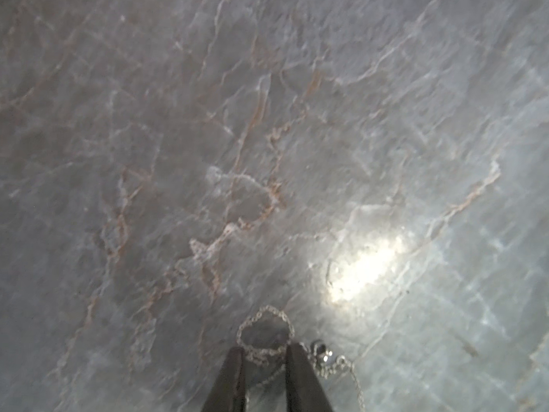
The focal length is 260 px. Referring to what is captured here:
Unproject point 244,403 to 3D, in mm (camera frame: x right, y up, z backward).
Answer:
(-11, -64, -89)

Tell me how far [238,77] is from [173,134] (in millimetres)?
29

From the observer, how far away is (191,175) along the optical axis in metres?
0.092

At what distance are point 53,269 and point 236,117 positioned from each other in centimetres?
8.4

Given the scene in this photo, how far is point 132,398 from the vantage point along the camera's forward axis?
0.095 metres

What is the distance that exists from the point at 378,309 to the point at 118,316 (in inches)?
3.80

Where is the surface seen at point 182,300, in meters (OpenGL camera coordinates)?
(-0.034, -0.033, -0.094)

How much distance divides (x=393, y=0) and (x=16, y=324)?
0.566 ft

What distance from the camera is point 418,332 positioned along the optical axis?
0.101m

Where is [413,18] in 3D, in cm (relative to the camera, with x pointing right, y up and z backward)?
(4.7, 6.0, -9.5)

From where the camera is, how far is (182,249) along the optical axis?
9.3cm

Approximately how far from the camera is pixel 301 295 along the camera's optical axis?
3.82 inches

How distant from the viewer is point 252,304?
9.6 cm

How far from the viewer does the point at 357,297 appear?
99 mm

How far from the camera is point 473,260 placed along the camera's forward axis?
0.101 metres

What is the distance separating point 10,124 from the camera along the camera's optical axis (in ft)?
0.284

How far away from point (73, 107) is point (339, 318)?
11.8 cm

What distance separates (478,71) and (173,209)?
0.117m
